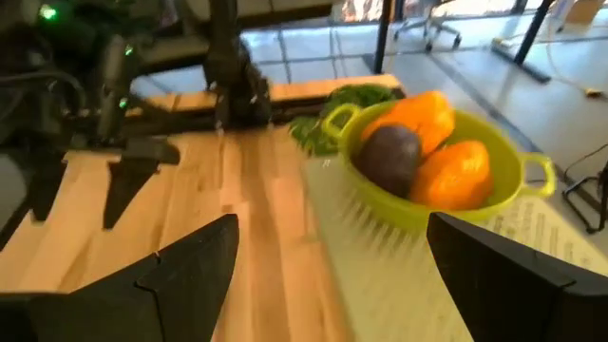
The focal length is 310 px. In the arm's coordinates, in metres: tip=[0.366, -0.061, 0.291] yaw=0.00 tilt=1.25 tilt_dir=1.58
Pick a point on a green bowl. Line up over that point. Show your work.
Green bowl: pixel (406, 214)
Where the gripper would land: below the picture
Gap right in the picture ≈ 0.056 m
Gap up in the picture ≈ 0.083 m
Picture right, in the arm's axes = (cos(yaw), sin(yaw)) = (cos(0.00), sin(0.00)) = (1.000, 0.000)
Picture up, in the arm's axes = (-sin(yaw), cos(yaw)) = (0.000, 1.000)
Move = gap right × picture right + gap up × picture up = 0.056 × (1.000, 0.000) + 0.083 × (0.000, 1.000) = (0.056, 0.083) m
Goal = tip + move = (0.366, -0.061) + (0.056, 0.083) = (0.422, 0.022) m
Distance to move = √(0.056² + 0.083²) = 0.100 m
Lined up before the move (within 0.02 m)? 0.100 ≥ 0.02, so no
